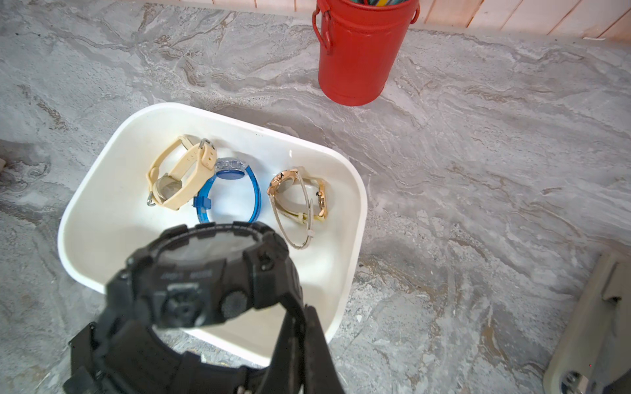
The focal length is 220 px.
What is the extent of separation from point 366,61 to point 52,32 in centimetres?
51.5

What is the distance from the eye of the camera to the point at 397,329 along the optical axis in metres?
0.215

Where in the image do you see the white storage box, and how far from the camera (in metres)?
[102,210], 0.213 metres

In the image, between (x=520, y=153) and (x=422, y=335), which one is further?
(x=520, y=153)

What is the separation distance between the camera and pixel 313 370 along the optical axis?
0.062 m

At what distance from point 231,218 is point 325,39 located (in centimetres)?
20.5

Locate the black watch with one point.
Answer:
(204, 272)

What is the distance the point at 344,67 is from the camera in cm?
24.5

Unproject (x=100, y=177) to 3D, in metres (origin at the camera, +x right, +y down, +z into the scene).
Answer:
(-0.192, -0.015, 0.209)

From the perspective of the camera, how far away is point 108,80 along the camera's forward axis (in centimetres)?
32.6

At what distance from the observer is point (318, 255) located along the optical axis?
23.5 cm

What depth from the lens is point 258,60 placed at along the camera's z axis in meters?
0.326

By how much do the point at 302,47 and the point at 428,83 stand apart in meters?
0.187

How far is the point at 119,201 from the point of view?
227 millimetres

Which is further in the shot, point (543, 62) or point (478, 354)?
point (543, 62)

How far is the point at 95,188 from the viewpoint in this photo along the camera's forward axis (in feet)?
0.675

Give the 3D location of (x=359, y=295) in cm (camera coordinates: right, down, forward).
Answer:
(5.8, 9.7, 22.5)

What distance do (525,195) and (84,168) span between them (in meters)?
0.535

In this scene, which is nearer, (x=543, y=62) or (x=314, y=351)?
(x=314, y=351)
